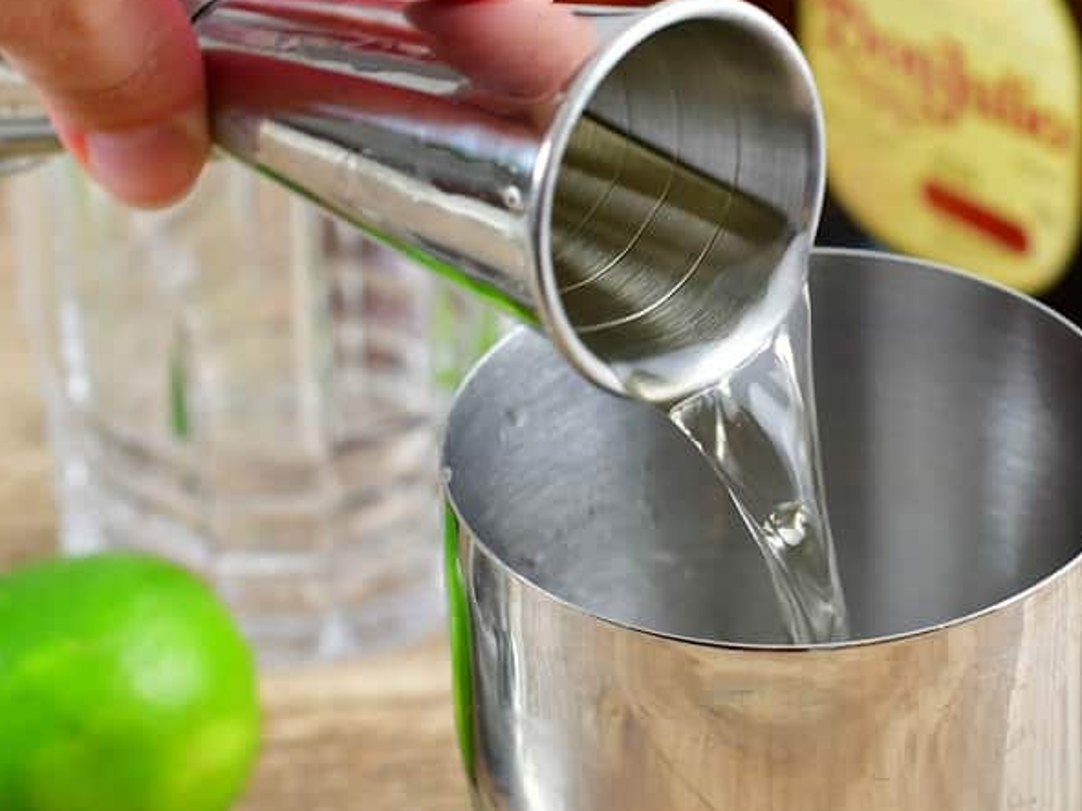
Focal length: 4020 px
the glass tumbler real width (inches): 3.0
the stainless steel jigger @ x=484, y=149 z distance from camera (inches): 17.8
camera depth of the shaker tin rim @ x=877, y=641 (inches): 18.1
